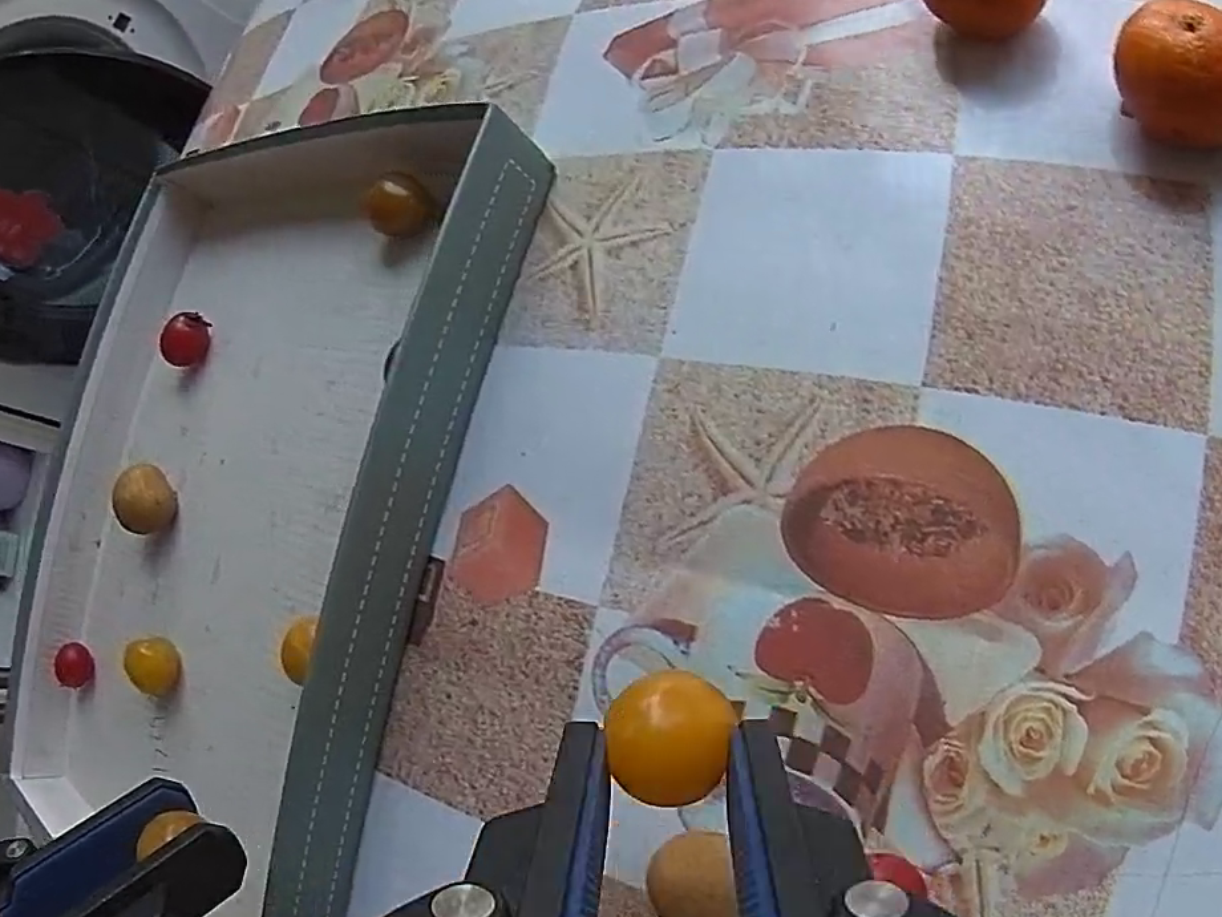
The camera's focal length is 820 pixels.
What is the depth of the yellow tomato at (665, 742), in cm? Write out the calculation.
Actual span ~ 2.1 cm
Edge pixels: (653, 804), (680, 670)
Span in pixels = sqrt((680 - 653)**2 + (804 - 670)**2) = 137 px
Distance = focal length * actual span / span in pixels = 820 * 2.1 / 137 = 12.6 cm
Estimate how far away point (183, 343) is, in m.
0.276
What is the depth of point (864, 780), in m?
0.166
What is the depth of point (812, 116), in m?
0.196
